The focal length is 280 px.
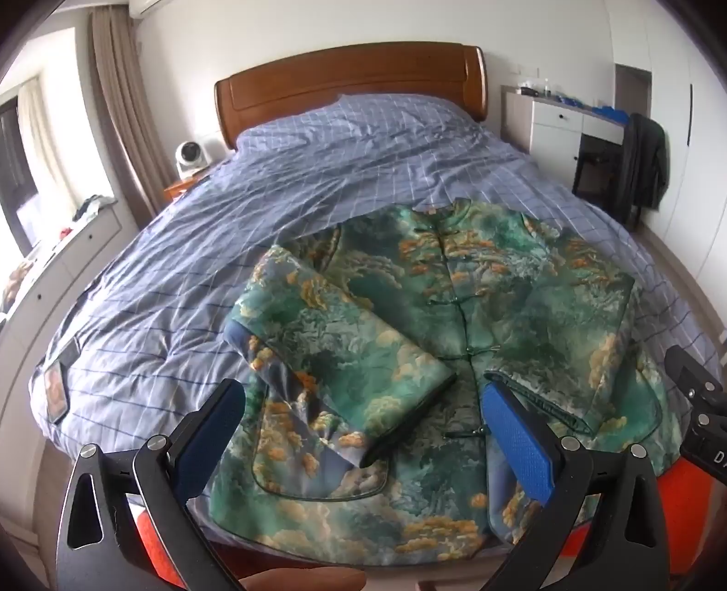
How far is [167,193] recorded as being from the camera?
1597 mm

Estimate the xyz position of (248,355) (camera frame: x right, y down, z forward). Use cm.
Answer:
(-12.4, 6.3, 28.3)

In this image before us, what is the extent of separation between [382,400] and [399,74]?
1.867 meters

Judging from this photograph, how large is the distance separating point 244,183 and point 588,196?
253.4cm

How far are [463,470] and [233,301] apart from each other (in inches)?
16.64

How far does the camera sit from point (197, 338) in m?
0.392

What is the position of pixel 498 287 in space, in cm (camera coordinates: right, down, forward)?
(19.6, -1.2, 37.8)

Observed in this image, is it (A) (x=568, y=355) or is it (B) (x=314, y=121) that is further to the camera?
(B) (x=314, y=121)

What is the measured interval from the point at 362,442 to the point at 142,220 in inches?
94.93

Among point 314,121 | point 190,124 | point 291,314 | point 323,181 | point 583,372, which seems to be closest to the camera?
point 583,372

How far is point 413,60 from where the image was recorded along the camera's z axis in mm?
1306

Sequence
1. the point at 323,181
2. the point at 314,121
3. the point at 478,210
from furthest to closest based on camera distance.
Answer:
the point at 314,121
the point at 323,181
the point at 478,210

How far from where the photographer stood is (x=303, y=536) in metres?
0.181

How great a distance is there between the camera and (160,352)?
38.1 centimetres

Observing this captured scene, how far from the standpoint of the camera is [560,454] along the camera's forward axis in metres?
0.057

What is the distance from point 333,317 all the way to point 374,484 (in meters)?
0.196

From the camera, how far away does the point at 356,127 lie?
4.234 feet

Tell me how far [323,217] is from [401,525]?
608mm

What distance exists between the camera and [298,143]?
1301 millimetres

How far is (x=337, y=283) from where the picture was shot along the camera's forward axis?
419mm

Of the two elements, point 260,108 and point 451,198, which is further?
point 260,108

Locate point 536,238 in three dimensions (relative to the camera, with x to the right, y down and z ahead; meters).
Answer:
(0.320, -0.108, 0.448)
